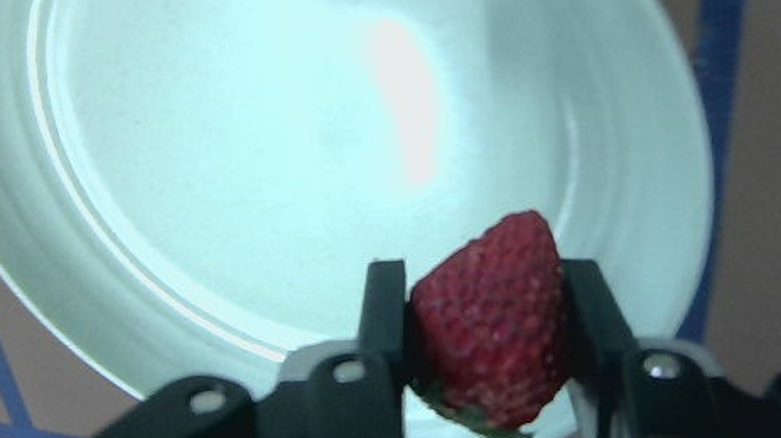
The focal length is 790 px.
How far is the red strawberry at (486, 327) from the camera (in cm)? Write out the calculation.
Real size ≈ 2.6 cm
Opposite edges: (415, 330), (563, 324)
Size in the image = √((563 - 415)² + (330 - 324)²) = 148 px
Depth = focal length · real size / size in the image = 790 · 2.6 / 148 = 13.9 cm
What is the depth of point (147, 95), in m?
0.210
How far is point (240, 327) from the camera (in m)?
0.240
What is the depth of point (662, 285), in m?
0.187
